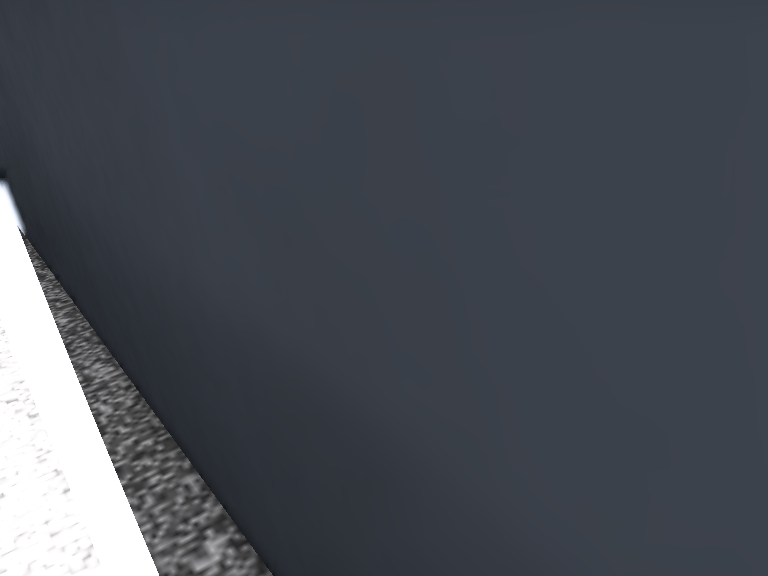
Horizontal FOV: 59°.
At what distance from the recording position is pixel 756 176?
0.471 feet

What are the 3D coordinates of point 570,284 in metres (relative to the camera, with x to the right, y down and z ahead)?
(0.055, -0.001, 0.200)

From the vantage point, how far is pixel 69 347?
1.250 meters

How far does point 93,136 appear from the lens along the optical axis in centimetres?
69.7

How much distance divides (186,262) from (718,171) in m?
0.472

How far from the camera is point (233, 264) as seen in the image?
0.457m

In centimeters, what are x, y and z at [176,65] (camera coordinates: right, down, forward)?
(-12.9, -13.8, 41.8)

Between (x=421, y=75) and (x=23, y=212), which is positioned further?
(x=23, y=212)

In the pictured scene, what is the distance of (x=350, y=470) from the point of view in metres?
0.405

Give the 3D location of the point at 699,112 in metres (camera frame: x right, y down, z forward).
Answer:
(0.070, -0.039, 0.149)

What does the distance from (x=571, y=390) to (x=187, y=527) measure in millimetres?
672

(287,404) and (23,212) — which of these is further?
(23,212)

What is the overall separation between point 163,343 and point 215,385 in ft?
0.563

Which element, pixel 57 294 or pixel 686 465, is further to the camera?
pixel 57 294

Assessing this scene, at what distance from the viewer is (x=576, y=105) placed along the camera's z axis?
0.176m

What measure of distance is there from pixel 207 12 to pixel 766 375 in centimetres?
31.3

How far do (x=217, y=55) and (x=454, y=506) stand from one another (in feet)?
0.854

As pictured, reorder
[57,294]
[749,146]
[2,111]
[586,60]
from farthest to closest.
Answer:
[57,294], [2,111], [586,60], [749,146]

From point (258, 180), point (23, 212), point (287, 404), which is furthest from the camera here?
point (23, 212)

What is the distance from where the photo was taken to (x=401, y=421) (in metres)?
0.325

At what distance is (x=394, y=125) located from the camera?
24.7 centimetres

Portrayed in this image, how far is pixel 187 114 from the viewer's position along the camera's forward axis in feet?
1.418

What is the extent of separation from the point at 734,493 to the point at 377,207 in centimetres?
16.3
